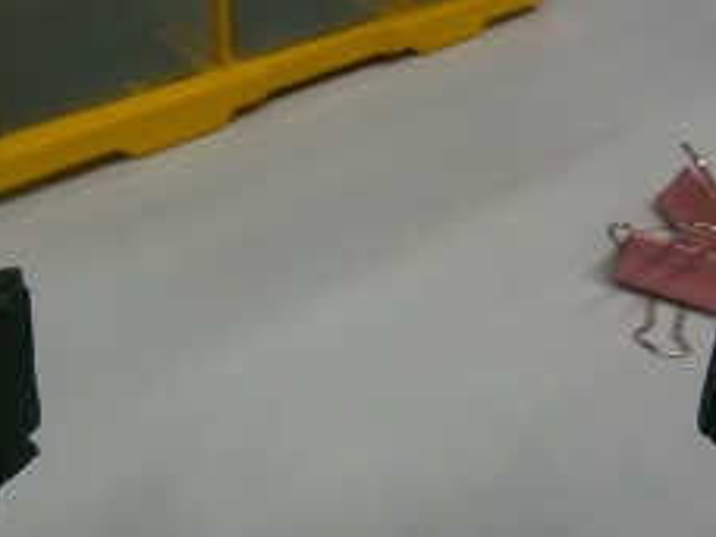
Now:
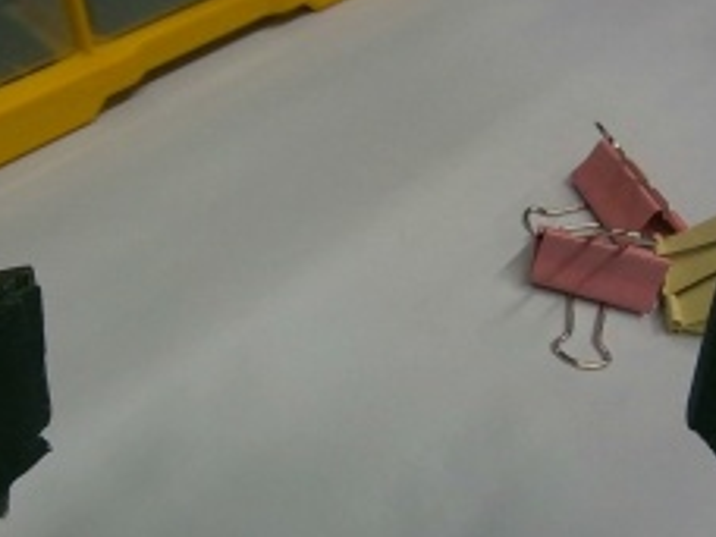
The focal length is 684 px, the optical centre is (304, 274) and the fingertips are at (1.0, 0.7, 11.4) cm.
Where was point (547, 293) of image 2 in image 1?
[631, 292]
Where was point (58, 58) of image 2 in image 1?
[199, 70]
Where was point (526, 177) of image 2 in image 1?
[612, 198]
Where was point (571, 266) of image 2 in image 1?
[654, 266]
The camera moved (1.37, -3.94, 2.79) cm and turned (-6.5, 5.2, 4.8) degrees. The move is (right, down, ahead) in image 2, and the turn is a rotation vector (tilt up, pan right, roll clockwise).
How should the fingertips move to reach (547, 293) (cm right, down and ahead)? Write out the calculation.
In image 1: (631, 292)
Lens distortion: small
Corrected for the turn = (631, 292) rotated by (6.5, -5.2, -4.8) degrees = (556, 191)
Disparity in y = 191 - 293 = -102 px
Pixels from centre = 191 - 274 = -83 px
Depth = (focal length * move down - pixels from centre * move ahead) / disparity = (684 * (-3.94) - (-83) * 2.79) / (-102) = (-2694.96 - (-231.57)) / (-102) = -2463.39 / (-102) = 24.2 cm
Right of the camera = (x - centre x) * depth / focal length = (547 - 304) * 24.2 / 684 = 8.6 cm
Down from the camera = (y - centre y) * depth / focal length = (293 - 274) * 24.2 / 684 = 0.7 cm
From the fingertips = (right, down, depth) - fingertips = (8.6, 0.7, 24.2) - (1.0, 0.7, 11.4) = (7.6, 0.0, 12.8) cm
Between the fingers? no
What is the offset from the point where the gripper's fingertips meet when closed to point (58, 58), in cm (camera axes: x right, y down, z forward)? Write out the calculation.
In image 1: (199, 70)
Lens distortion: small
Corrected for the turn = (199, 70) rotated by (6.5, -5.2, -4.8) degrees = (107, -10)
Disparity in y = -10 - 58 = -68 px
Pixels from centre = -10 - 274 = -284 px
Depth = (focal length * move down - pixels from centre * move ahead) / disparity = (684 * (-3.94) - (-284) * 2.79) / (-68) = (-2694.96 - (-792.36)) / (-68) = -1902.6 / (-68) = 28.0 cm
Right of the camera = (x - centre x) * depth / focal length = (58 - 304) * 28.0 / 684 = -10.1 cm
Down from the camera = (y - centre y) * depth / focal length = (58 - 274) * 28.0 / 684 = -8.8 cm
From the fingertips = (right, down, depth) - fingertips = (-10.1, -8.8, 28.0) - (1.0, 0.7, 11.4) = (-11.1, -9.5, 16.6) cm
Between the fingers? no
